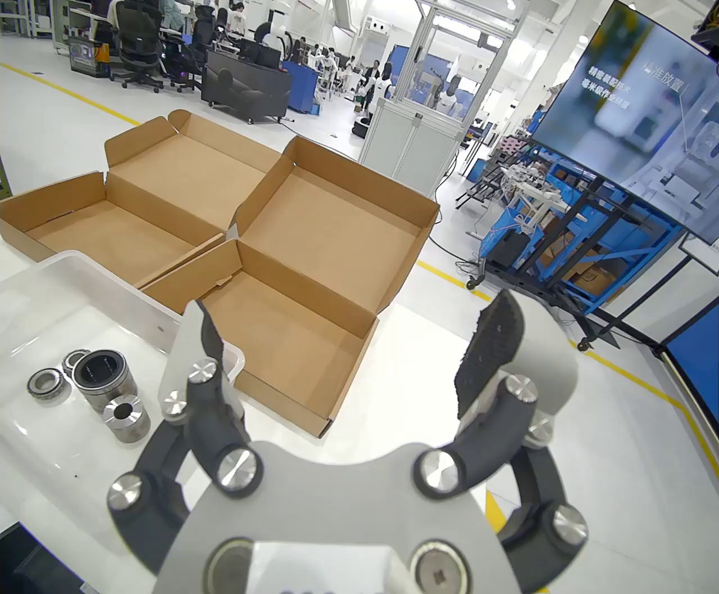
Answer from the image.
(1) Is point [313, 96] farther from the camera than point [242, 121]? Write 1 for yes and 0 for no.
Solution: 1
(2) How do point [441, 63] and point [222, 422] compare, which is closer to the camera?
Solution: point [222, 422]
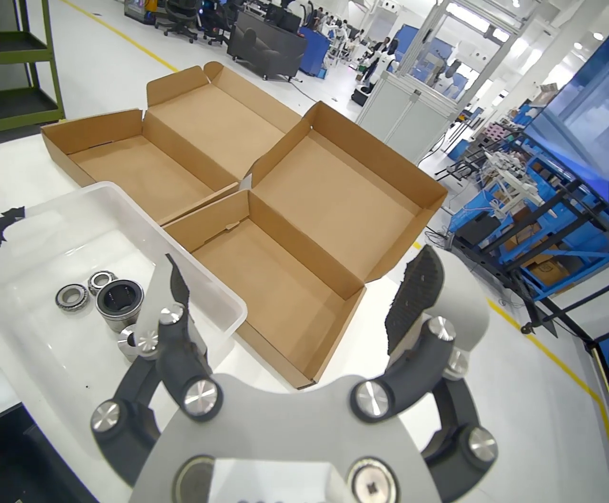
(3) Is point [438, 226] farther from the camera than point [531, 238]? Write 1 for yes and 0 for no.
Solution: 1
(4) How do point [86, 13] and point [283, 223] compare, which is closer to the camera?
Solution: point [283, 223]
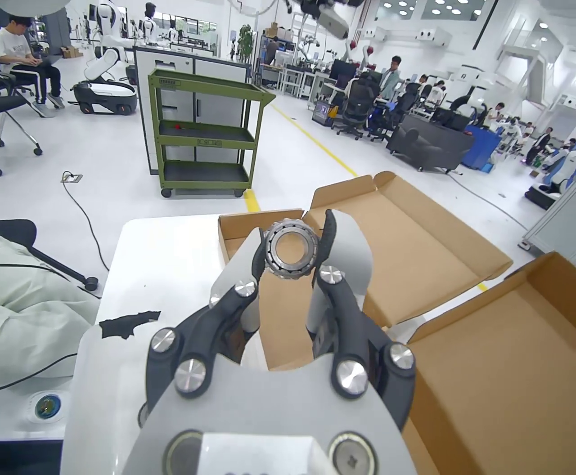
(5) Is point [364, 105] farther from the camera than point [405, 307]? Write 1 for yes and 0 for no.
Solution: 1
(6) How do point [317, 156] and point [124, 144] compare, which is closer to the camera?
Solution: point [124, 144]
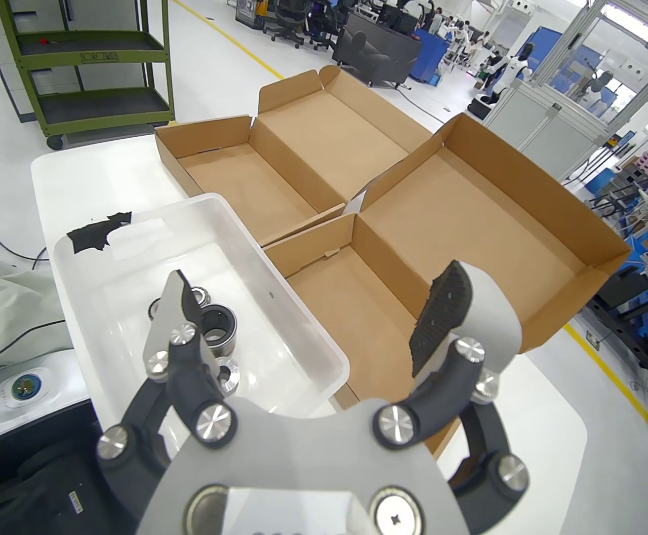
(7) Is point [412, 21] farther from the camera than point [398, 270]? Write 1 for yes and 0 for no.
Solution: 1
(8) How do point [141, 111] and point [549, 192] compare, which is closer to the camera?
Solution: point [549, 192]
